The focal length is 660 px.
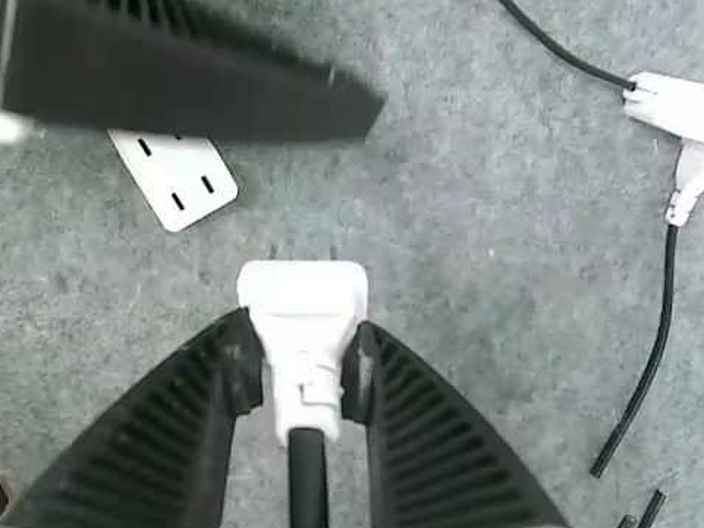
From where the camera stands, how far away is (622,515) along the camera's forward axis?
34.0 cm

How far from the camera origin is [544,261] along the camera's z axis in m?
0.30

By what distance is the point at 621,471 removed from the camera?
0.33 meters

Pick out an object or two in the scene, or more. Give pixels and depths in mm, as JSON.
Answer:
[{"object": "grey carpet", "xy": [493, 320], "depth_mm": 297}, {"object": "loose outlet socket", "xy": [172, 178], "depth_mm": 231}, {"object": "white two-prong plug", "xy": [301, 295], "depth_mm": 128}]

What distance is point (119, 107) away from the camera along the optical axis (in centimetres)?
10.1

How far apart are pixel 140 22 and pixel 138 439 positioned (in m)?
0.06

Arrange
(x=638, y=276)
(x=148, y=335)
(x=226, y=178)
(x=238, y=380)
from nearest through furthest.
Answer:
(x=238, y=380) → (x=226, y=178) → (x=148, y=335) → (x=638, y=276)

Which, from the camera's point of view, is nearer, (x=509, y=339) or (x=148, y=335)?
(x=148, y=335)

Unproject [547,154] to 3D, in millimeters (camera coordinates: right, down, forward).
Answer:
(85, -47, 286)

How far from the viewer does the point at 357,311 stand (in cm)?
13.1

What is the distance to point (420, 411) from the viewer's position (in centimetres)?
10.5

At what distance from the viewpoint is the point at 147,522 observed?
0.269 feet

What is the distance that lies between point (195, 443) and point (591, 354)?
0.26 m

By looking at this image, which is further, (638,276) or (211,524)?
(638,276)

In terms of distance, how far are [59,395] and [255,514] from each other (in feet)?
0.31

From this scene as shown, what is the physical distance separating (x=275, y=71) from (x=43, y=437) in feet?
0.68

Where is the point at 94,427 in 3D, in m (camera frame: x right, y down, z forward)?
(-0.036, 0.023, 0.095)

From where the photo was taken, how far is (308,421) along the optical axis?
11.5cm
